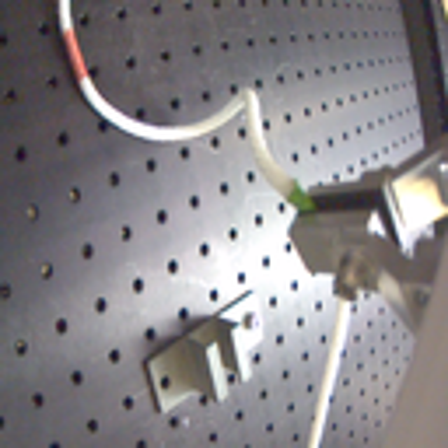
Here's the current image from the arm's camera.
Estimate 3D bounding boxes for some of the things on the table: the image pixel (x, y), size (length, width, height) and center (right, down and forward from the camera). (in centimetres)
1. gray metal bracket: [201, 362], [8.9, 3.3, 3.0], [-0.3, 6.5, 23.6] cm

